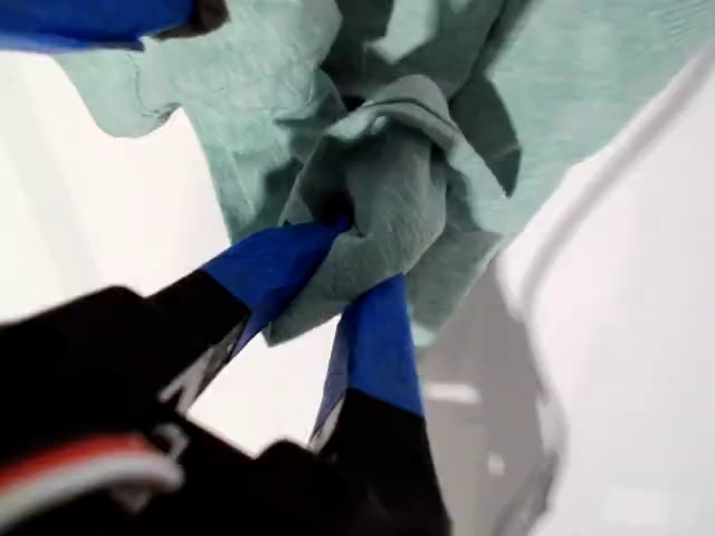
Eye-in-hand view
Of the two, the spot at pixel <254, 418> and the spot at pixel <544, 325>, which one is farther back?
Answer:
The spot at pixel <254, 418>.
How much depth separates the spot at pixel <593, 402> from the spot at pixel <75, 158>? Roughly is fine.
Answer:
Around 0.05 metres.
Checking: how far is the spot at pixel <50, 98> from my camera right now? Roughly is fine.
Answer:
Around 0.24 metres.
